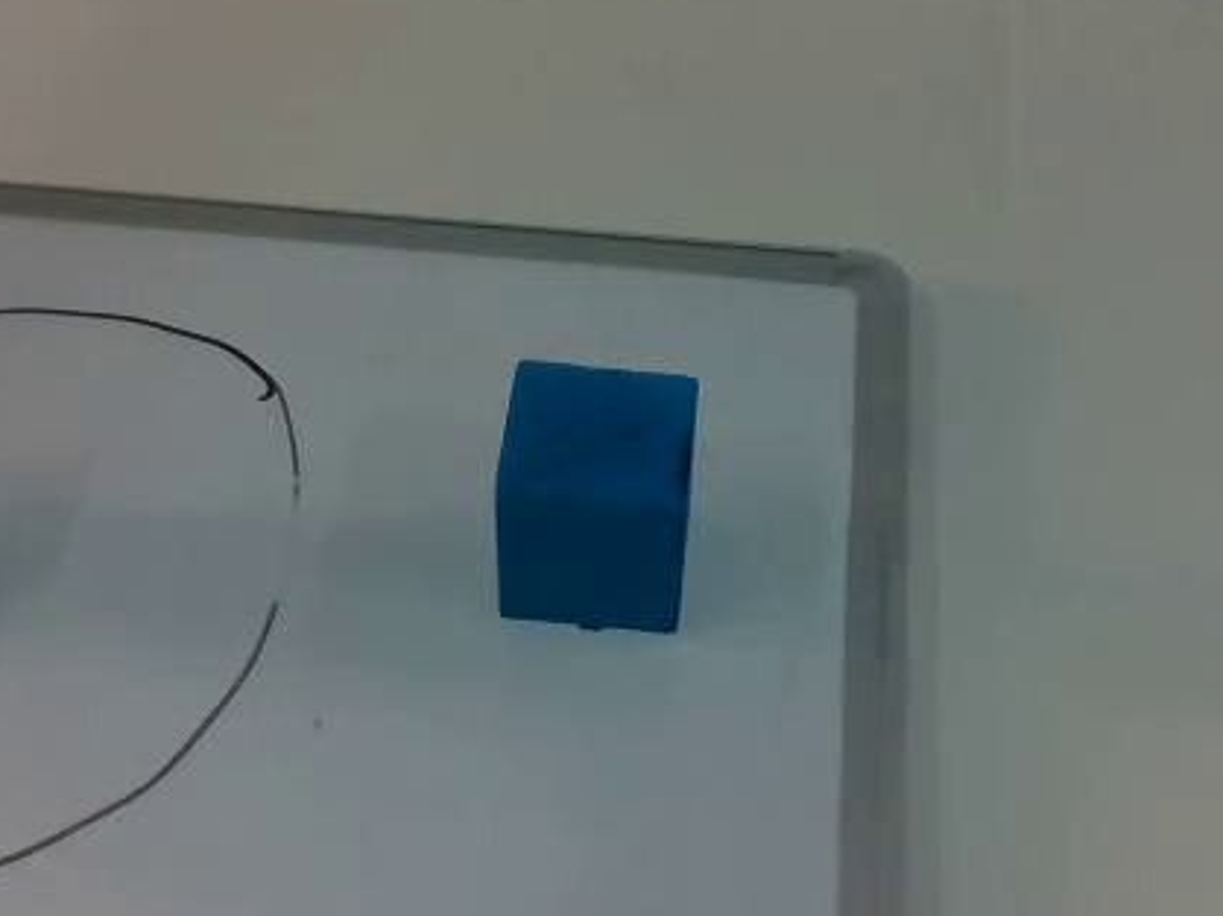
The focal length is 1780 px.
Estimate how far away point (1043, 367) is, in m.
0.559
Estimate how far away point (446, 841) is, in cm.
43.4
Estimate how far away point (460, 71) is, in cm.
65.6
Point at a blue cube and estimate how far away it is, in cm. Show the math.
Position in the image: (595, 496)
Endpoints: (579, 627), (605, 371)
Size in the image = √((605 − 579)² + (627 − 371)²) = 257 px
Physical size ≈ 6.8 cm
Distance = focal length × physical size ÷ size in the image = 1780 × 6.8 ÷ 257 = 47.1 cm
